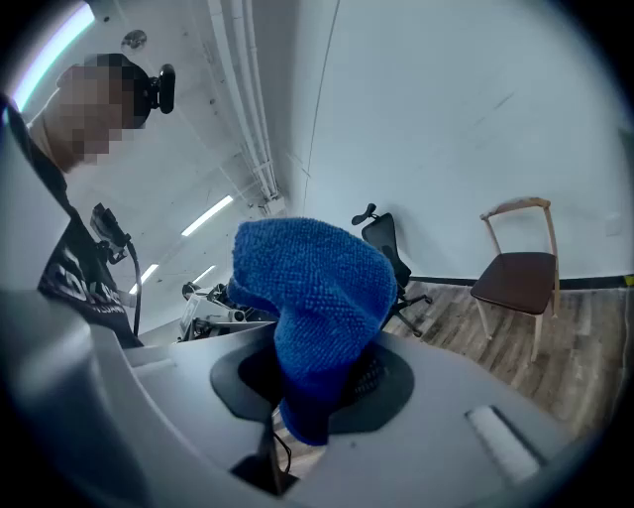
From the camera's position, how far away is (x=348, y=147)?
1.289m

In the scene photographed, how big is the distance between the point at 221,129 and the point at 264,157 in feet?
3.314

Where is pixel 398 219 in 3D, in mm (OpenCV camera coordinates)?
(818, -307, 1373)

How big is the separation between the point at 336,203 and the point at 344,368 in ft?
7.733

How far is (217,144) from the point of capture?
6.807 feet

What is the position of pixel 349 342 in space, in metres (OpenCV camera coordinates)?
(0.016, 0.044, 0.064)

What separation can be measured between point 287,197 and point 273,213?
686mm

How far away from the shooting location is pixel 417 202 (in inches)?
41.78

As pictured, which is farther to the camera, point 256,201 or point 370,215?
point 256,201

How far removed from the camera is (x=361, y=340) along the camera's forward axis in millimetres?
66

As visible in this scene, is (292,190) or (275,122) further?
(292,190)

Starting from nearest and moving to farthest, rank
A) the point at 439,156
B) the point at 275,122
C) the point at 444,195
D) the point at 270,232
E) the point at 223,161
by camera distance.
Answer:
the point at 270,232 < the point at 439,156 < the point at 444,195 < the point at 275,122 < the point at 223,161

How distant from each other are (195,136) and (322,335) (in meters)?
3.101

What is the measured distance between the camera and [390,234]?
1321 millimetres

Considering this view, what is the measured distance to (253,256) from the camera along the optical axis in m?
0.066

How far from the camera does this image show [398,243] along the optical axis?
5.246ft

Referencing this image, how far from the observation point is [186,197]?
239.6 centimetres
